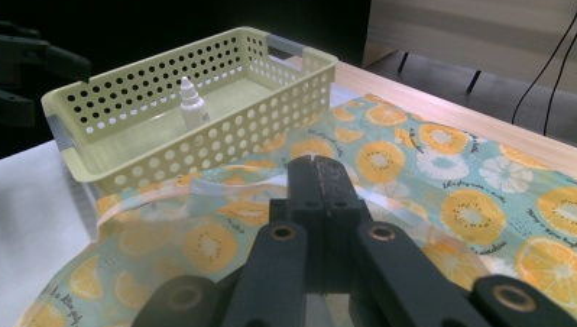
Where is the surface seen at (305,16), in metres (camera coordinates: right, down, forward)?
(0.062, -0.528, 1.126)

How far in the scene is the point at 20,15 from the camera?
0.57 m

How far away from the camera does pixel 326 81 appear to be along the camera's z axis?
14.26 inches

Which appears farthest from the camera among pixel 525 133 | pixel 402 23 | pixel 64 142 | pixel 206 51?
pixel 402 23

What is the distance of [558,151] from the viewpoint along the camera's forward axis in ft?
1.16

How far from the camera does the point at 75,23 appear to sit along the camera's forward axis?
0.64 meters

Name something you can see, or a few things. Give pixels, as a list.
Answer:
- cloth bag (195, 235)

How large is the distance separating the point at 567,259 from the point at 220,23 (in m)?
0.92

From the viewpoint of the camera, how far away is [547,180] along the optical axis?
0.27 meters

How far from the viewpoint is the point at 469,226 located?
10.42 inches

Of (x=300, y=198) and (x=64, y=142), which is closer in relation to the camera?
(x=300, y=198)

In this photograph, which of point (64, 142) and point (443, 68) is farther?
point (443, 68)

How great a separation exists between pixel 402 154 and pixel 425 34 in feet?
4.36

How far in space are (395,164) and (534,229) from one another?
0.396ft

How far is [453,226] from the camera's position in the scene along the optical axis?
269mm

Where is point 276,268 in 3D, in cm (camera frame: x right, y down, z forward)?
(-0.2, 2.0, 6.1)

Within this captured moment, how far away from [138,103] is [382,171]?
33.0 cm

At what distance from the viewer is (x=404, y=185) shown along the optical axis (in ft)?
0.99
